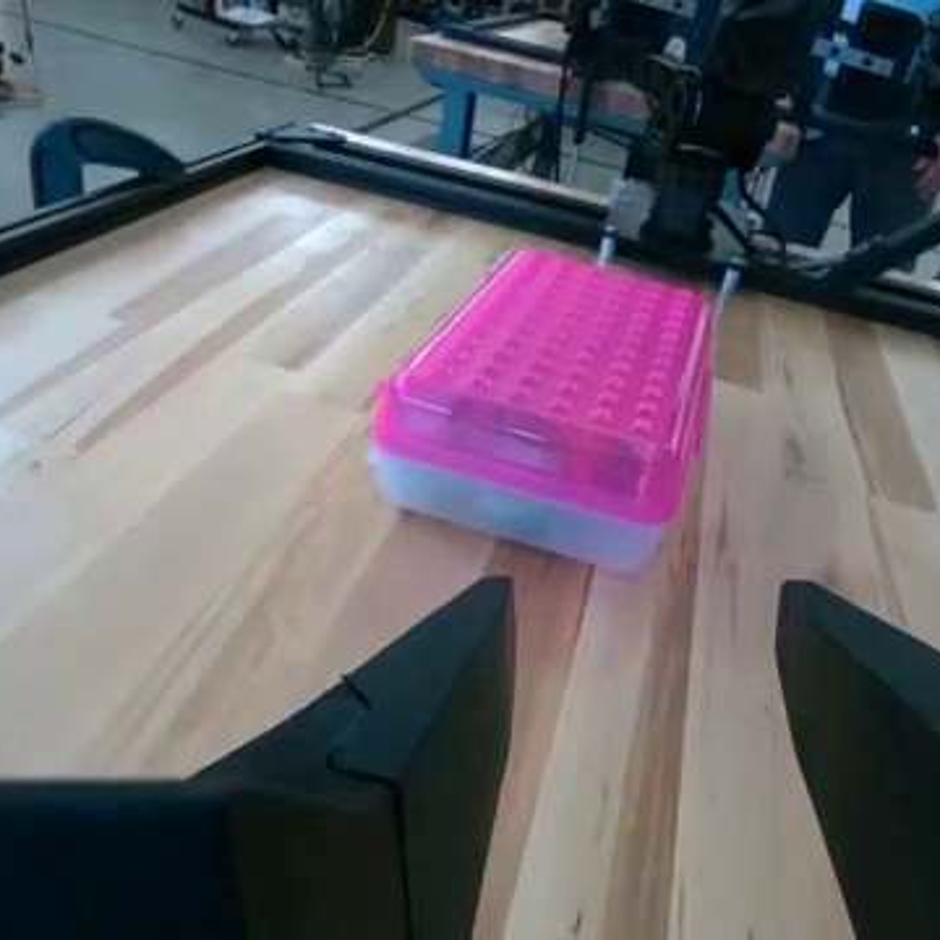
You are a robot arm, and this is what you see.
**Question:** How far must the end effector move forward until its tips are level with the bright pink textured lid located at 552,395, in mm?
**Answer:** 238 millimeters.

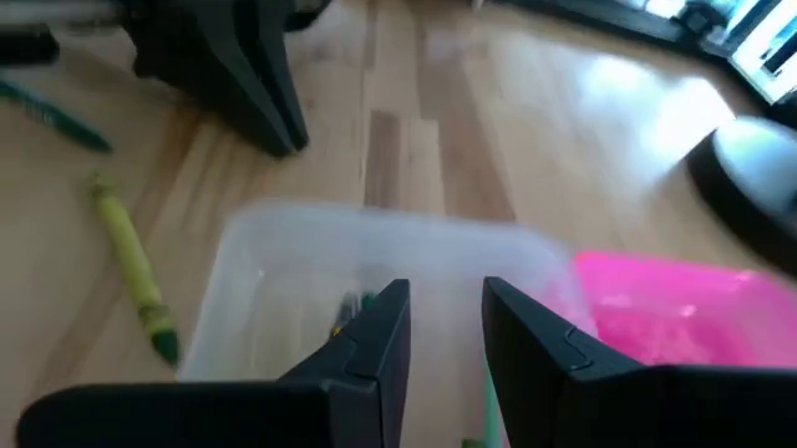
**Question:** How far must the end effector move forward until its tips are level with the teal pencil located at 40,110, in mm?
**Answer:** 93 millimeters.

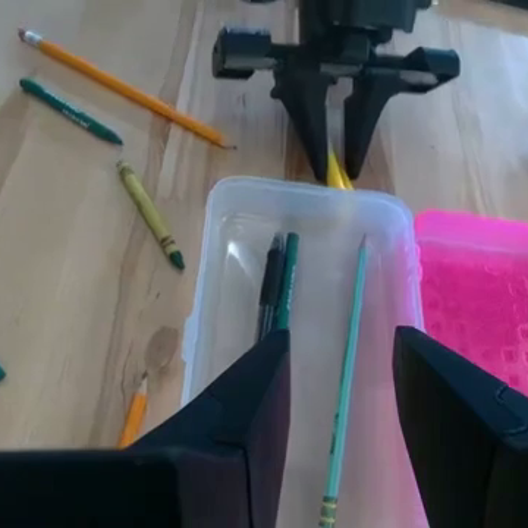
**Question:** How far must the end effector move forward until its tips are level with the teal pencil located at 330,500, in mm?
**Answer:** 93 millimeters.

